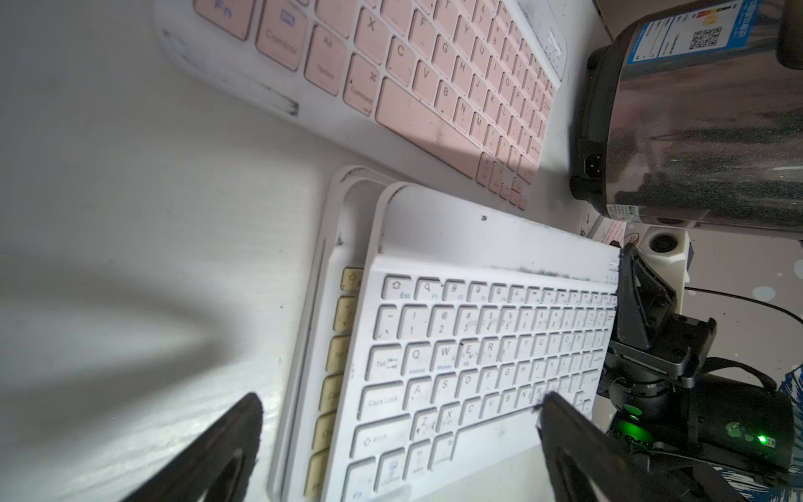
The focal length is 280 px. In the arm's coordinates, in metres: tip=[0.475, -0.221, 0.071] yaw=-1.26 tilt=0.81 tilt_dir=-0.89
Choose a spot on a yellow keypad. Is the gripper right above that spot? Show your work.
Yellow keypad: pixel (343, 347)
Spot straight below the gripper: (352, 368)
Gap right in the picture ≈ 0.002 m
Gap up in the picture ≈ 0.004 m
Picture right, in the arm's axes = (cos(yaw), sin(yaw)) = (cos(-1.26), sin(-1.26)) = (0.306, -0.952)
Picture up, in the arm's axes = (-sin(yaw), cos(yaw)) = (0.952, 0.306)
Move = gap right · picture right + gap up · picture up = 0.002 · (0.306, -0.952) + 0.004 · (0.952, 0.306) = (0.004, -0.001) m
Target = tip + move = (0.475, -0.221) + (0.004, -0.001) = (0.479, -0.222) m
Distance to move = √(0.004² + (-0.001)²) = 0.004 m
Lined up (within 0.02 m)? 0.004 < 0.02, so yes
